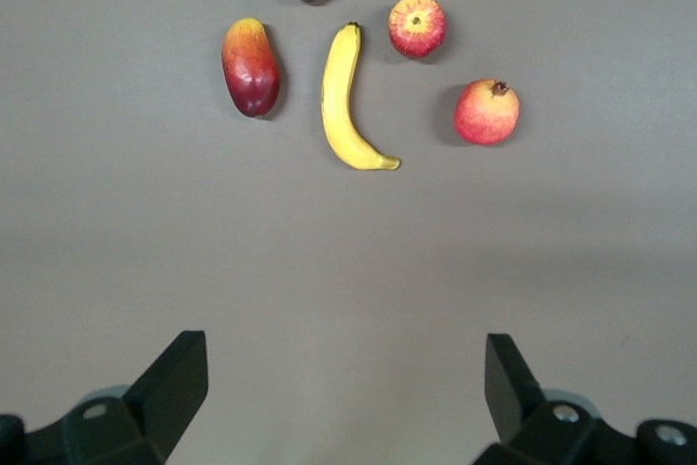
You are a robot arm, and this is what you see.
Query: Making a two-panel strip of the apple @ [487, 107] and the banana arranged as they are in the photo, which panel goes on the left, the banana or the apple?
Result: The banana
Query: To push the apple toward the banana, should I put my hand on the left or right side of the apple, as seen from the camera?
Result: Right
